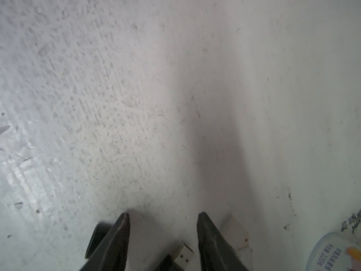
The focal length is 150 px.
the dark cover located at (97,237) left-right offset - left by 0.04 meters
